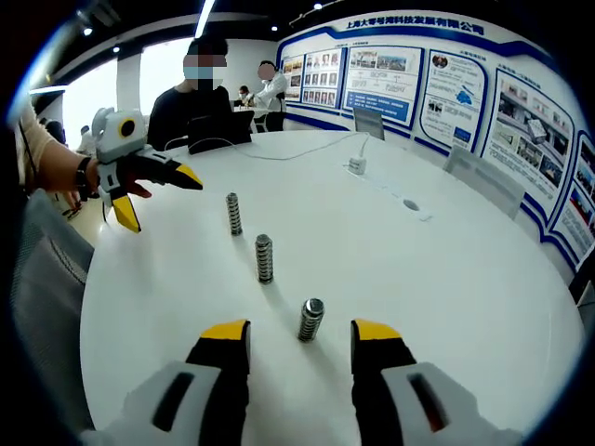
**Looking at this photo, what's the depth of point column 384, row 285? Roughly is fine.**
204 mm.

**Which sits closer to the camera, point column 385, row 125 or point column 429, row 109, in this frame?**
Point column 429, row 109.

**What is the depth value of point column 276, row 369? Roughly is fine.**
128 mm.

**From the viewpoint of this shot, is point column 329, row 121 under 6600 mm away? Return a boolean.**
True

**Give the 3D distance separating point column 344, row 174 and point column 384, row 287. Roughly is fine.**
319 mm.

**Does the gap between the lens and point column 344, row 174 exceed 190 mm? Return a boolean.**
True

